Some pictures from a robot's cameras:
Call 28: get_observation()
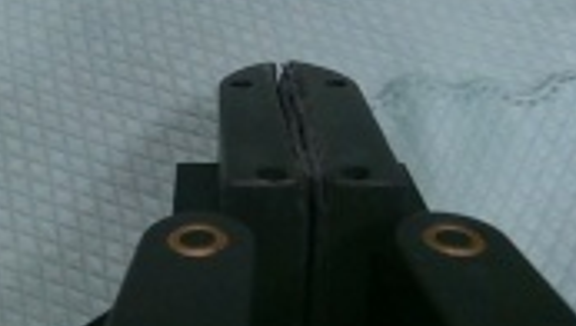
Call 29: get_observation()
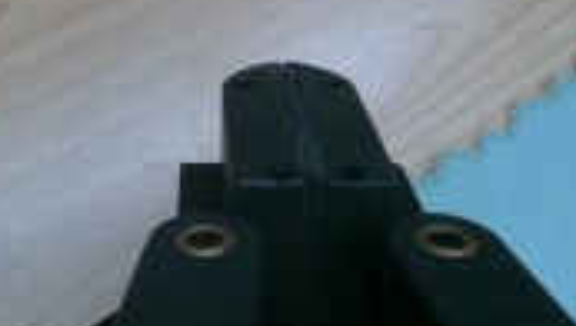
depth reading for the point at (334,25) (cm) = 20
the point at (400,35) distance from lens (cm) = 20
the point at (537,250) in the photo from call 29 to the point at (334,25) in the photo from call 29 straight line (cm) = 8
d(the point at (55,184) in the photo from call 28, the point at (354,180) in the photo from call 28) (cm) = 6
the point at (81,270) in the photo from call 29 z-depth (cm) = 16
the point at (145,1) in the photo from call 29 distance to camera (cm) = 19
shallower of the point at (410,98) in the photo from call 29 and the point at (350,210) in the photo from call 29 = point at (350,210) in the photo from call 29
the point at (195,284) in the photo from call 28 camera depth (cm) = 7
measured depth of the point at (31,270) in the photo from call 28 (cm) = 11
